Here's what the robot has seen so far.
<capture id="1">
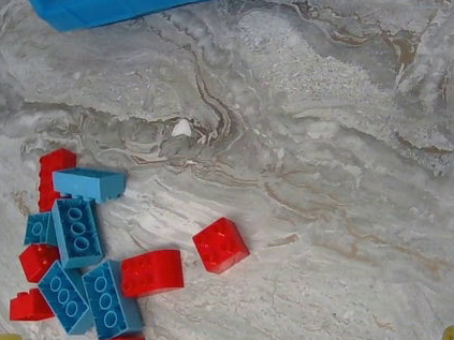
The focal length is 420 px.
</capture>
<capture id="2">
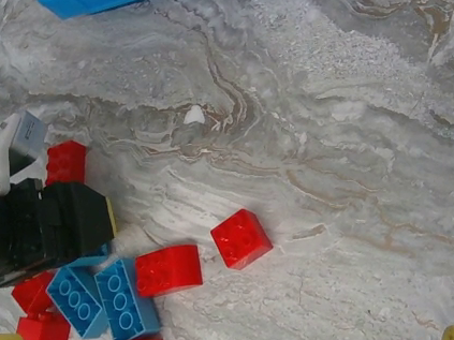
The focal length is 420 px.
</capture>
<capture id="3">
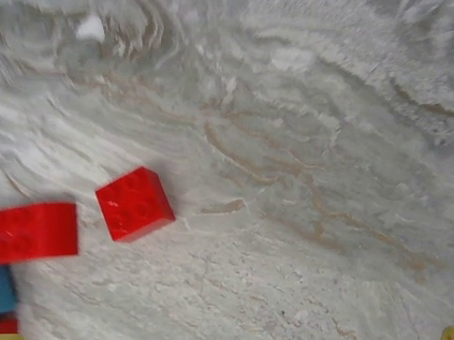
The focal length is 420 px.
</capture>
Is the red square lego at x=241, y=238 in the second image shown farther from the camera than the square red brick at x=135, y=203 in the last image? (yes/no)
yes
